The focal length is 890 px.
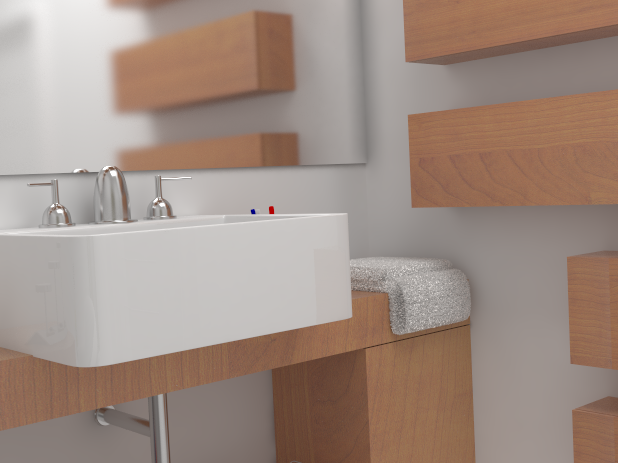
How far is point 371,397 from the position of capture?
2.18 m

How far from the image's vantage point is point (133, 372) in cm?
171

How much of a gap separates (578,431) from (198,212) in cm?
104

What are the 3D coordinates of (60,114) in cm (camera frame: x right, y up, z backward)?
(-56, 27, -198)

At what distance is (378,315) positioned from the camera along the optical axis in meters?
2.19

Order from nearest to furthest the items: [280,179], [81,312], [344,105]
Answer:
[81,312]
[280,179]
[344,105]

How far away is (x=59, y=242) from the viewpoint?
146cm

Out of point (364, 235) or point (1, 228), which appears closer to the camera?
point (1, 228)

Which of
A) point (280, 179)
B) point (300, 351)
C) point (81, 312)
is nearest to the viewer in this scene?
point (81, 312)

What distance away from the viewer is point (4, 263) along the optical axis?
5.32ft

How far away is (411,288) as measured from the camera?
87.9 inches

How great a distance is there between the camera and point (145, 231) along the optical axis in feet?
4.93

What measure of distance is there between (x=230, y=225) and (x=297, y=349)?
0.48 metres

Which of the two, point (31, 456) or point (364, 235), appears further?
point (364, 235)

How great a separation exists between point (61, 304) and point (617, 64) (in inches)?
54.7

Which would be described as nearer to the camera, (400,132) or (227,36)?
(227,36)

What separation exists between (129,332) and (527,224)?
1201 mm

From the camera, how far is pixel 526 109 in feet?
6.86

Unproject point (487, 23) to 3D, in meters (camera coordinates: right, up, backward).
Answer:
(0.43, 0.50, -2.15)

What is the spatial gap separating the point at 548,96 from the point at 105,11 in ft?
3.60

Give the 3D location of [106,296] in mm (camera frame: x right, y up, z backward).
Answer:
(-336, -108, -1452)

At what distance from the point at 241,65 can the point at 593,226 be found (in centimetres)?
97

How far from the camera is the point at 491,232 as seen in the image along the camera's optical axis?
2382mm
